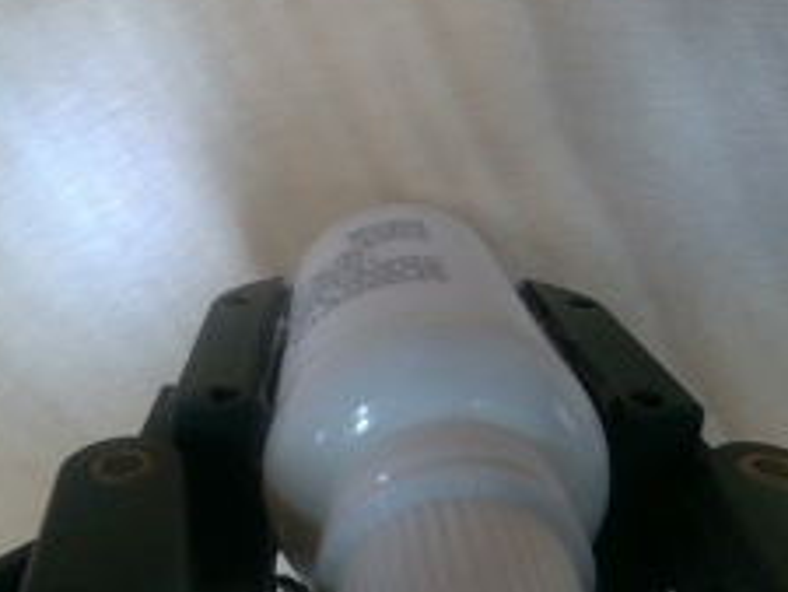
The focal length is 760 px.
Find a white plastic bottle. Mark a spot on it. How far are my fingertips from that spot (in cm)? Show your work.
Where the fingertips would meet: pixel (384, 355), depth ≈ 11.2 cm
White plastic bottle: pixel (436, 460), depth ≈ 6.3 cm
Ahead = object depth − fingertip depth = 6.3 − 11.2 = -4.9 cm
Right of the fingertips ≈ 0.0 cm
Down from the fingertips ≈ 0.6 cm
Total distance = √(ahead² + right² + down²) = √((-4.9)² + 0.0² + 0.6²) = 4.9 cm
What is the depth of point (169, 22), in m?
0.11
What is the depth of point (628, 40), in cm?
10.8
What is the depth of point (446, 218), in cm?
11.2
